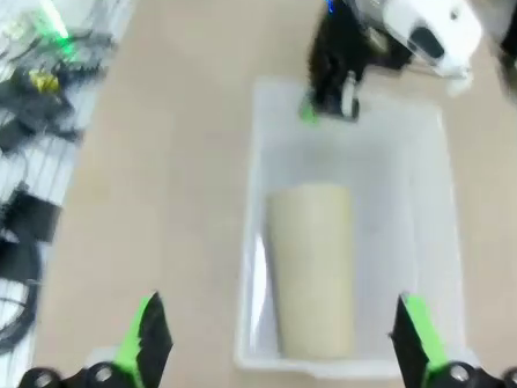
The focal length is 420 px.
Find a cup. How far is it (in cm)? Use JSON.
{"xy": [311, 262], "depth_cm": 36.4}
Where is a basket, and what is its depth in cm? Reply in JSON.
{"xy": [255, 238], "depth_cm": 44.7}
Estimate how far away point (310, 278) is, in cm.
36.2
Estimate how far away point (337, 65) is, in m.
0.359
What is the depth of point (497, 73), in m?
0.601
